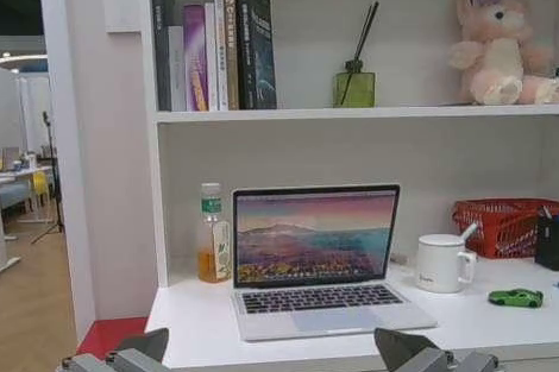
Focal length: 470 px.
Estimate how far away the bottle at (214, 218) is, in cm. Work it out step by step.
Actual size ≈ 20.0 cm
Endpoints: (214, 183), (214, 282)
Apparent size = 282 − 183 = 99 px
Distance = focal length × actual size / apparent size = 470 × 20.0 / 99 = 94.9 cm
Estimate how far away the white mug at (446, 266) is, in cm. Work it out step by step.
Actual size ≈ 10.8 cm
Endpoints: (446, 234), (446, 292)
Apparent size = 292 − 234 = 58 px
Distance = focal length × actual size / apparent size = 470 × 10.8 / 58 = 87.5 cm
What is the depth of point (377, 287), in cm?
88.1
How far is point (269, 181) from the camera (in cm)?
100.2
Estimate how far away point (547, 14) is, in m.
1.125
